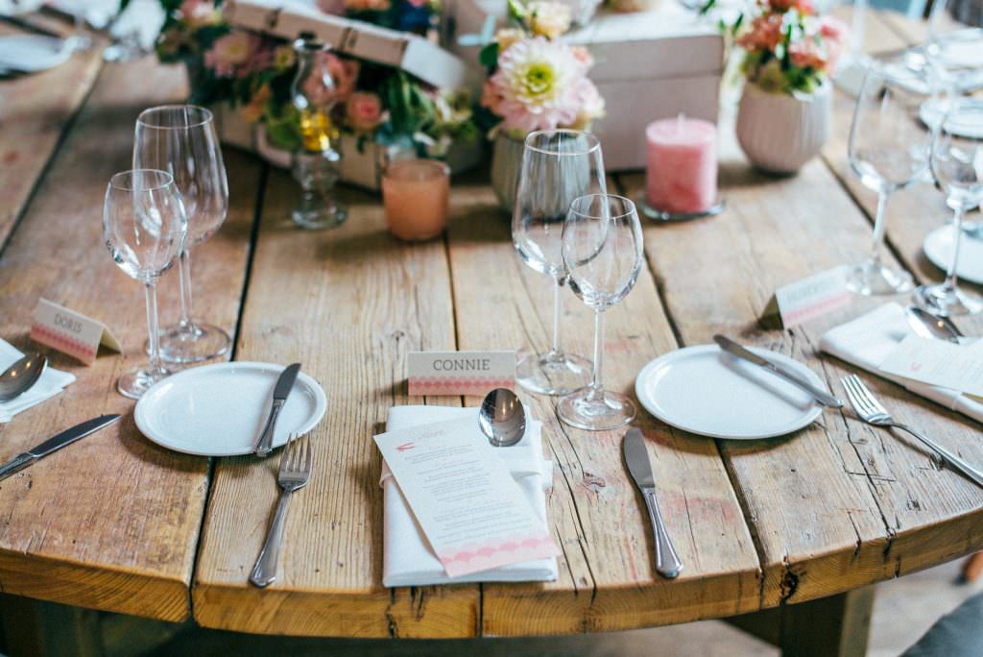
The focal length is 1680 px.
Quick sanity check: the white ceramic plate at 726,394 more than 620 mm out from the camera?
yes

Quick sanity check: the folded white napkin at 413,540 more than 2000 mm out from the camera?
no

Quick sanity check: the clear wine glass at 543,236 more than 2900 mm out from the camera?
no

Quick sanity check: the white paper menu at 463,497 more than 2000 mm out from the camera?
no

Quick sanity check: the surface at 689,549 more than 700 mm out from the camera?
yes

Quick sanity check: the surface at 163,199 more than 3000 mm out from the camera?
no

